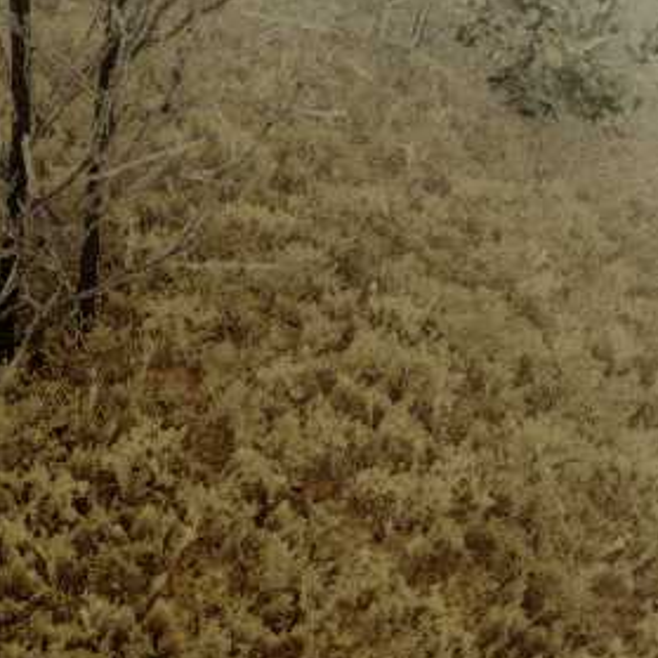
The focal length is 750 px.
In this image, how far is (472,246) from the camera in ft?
26.8

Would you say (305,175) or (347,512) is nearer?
(347,512)

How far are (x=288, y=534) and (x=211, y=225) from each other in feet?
10.1

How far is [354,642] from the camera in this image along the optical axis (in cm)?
514

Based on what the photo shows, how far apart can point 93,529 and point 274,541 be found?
43.0 inches

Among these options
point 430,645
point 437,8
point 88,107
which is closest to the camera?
point 430,645

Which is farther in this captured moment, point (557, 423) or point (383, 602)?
point (557, 423)

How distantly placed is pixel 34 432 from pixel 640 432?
4.71 metres

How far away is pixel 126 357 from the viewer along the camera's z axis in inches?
233

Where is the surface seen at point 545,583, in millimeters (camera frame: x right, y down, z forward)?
(1544, 1779, 5298)

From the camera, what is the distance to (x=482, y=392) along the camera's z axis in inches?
268

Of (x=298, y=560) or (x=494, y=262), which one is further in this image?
(x=494, y=262)

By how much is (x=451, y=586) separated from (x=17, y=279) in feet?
11.2

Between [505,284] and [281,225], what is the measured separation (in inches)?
95.2

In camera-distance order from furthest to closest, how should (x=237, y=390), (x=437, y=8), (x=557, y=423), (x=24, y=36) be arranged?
(x=437, y=8)
(x=557, y=423)
(x=237, y=390)
(x=24, y=36)

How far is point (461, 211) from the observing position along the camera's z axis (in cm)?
865

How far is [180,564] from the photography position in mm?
5306

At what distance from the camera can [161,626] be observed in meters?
4.83

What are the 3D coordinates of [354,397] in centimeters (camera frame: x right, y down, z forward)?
(26, 54, 640)

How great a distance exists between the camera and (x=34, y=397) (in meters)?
5.71

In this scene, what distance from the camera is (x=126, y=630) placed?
4767 mm

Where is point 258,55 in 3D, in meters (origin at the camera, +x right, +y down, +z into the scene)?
(-0.89, -3.66, 10.14)

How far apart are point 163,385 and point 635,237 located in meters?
6.26
